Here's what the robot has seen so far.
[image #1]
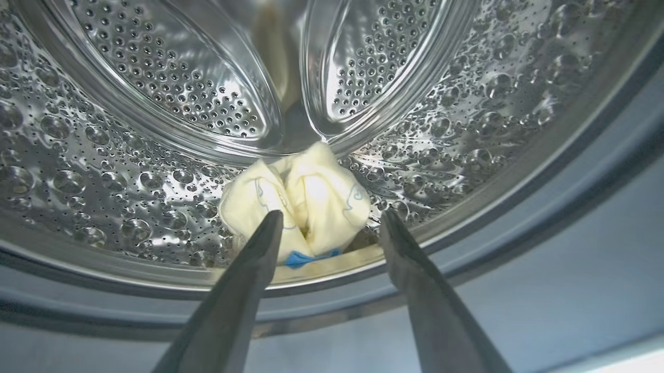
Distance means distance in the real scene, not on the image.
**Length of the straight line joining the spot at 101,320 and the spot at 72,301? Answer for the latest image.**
2 cm.

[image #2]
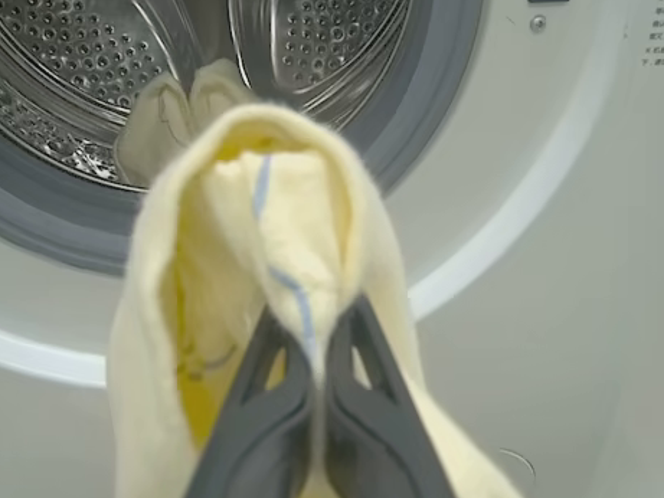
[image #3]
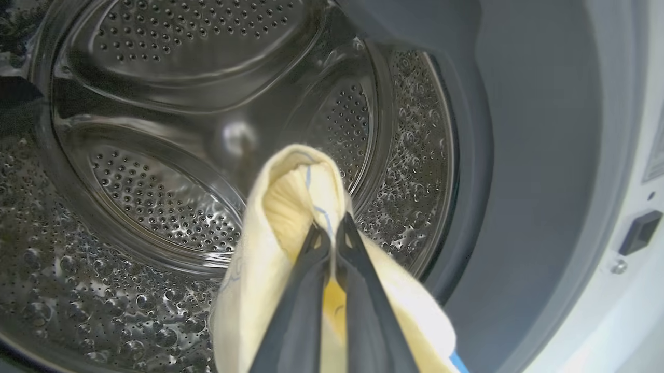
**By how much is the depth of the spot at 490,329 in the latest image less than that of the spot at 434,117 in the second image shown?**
25 cm.

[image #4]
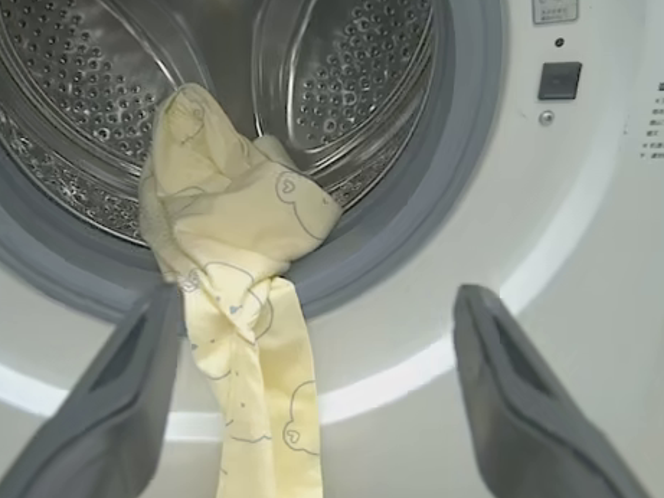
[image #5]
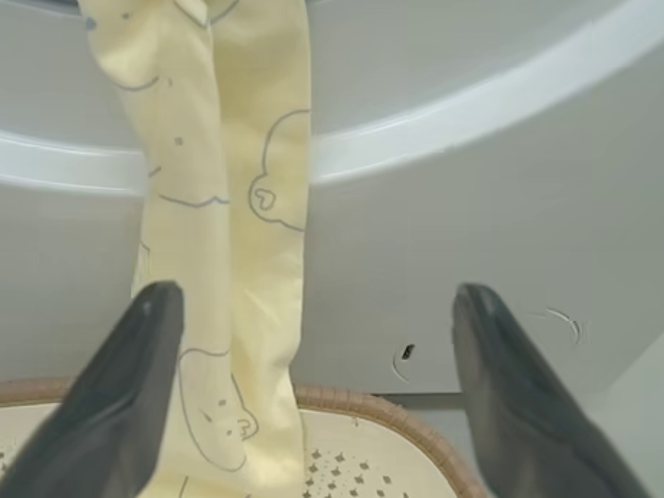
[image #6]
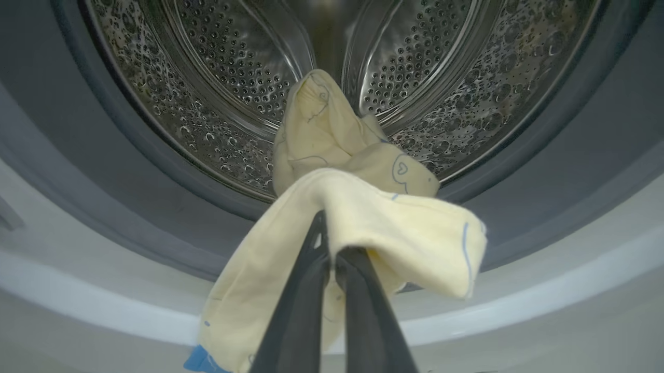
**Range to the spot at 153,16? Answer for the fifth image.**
23 cm.

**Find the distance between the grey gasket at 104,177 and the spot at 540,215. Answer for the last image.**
25 cm.

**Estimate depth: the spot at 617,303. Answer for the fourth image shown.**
47 cm.

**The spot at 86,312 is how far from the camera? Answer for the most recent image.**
17 cm.

